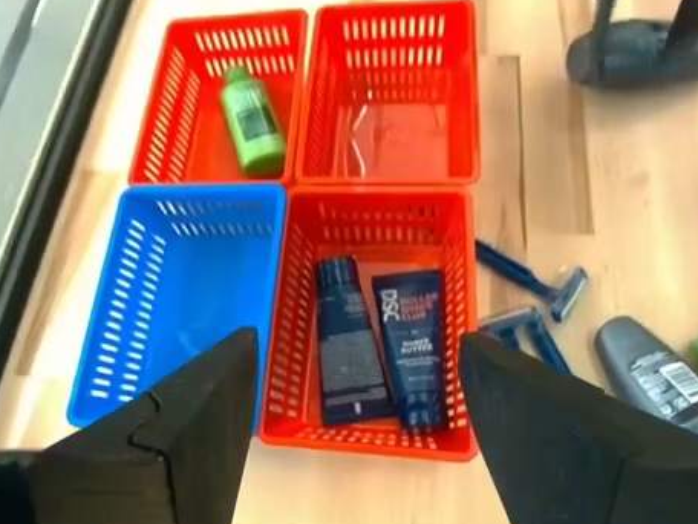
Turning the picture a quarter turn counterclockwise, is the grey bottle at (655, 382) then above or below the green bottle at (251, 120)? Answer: Above.
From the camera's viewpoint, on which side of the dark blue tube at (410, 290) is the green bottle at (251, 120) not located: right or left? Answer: Right.
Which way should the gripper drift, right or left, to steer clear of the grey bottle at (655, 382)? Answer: Left.
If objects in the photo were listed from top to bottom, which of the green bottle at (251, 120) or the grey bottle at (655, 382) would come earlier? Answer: The green bottle.
